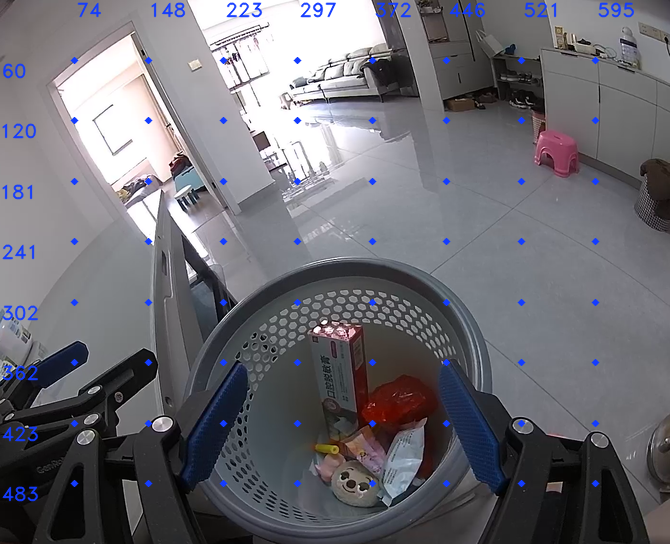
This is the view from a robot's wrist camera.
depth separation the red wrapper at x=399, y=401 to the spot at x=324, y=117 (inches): 150.7
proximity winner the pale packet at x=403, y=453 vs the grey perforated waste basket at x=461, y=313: grey perforated waste basket
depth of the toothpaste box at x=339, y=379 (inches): 12.6
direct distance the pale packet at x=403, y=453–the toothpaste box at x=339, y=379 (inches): 4.6
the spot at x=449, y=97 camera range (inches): 110.9
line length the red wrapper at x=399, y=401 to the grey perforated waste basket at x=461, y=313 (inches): 6.3
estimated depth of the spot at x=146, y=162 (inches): 185.3
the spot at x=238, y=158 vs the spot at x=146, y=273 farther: spot at x=238, y=158
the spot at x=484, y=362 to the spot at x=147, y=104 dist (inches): 257.1
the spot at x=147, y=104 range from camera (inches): 166.0
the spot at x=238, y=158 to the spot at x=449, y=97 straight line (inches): 96.8
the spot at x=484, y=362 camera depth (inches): 6.9
